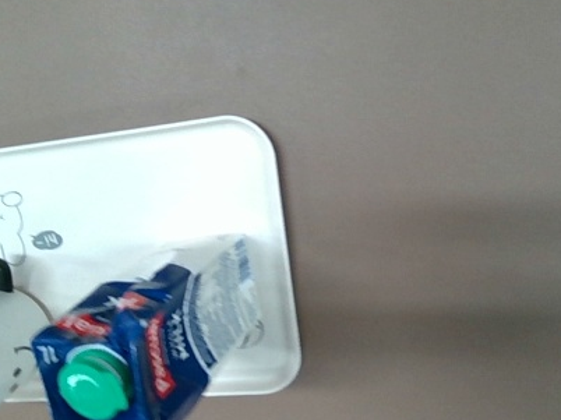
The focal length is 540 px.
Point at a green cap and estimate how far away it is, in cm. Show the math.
Pixel: (95, 387)
Edge pixels: (66, 363), (129, 405)
Span in the image = √((129 − 66)² + (405 − 363)²) = 76 px
Actual span ≈ 3.4 cm
Distance = focal length × actual span / span in the image = 540 × 3.4 / 76 = 24.2 cm
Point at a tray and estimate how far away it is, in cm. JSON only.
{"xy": [77, 211], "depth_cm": 43.8}
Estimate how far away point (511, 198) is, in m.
0.377
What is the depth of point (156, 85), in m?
0.403
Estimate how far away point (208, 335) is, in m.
0.341
